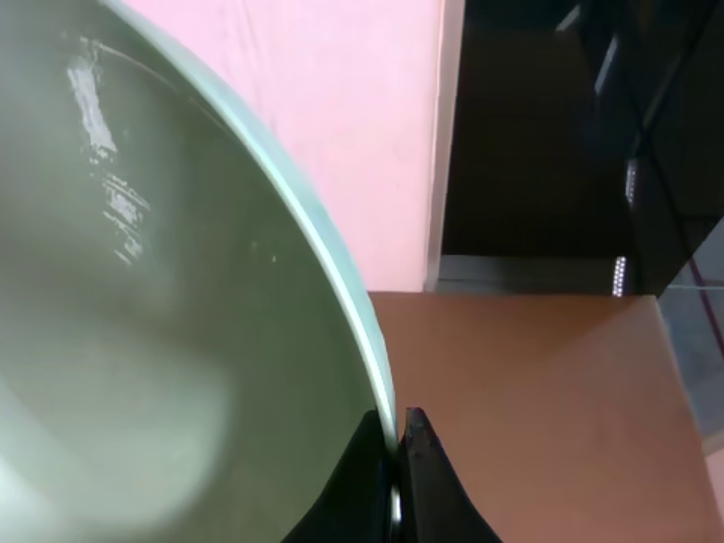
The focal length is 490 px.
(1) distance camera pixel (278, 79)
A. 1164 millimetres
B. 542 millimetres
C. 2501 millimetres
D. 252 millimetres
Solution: B
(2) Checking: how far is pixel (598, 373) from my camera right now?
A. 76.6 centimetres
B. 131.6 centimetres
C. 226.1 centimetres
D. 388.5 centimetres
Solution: A
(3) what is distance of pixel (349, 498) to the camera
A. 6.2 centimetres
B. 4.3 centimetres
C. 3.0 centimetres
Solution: A
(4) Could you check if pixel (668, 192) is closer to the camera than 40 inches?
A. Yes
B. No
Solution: A
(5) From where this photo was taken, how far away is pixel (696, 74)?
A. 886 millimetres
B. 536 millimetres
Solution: B
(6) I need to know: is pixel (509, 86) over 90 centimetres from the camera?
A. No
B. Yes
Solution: A
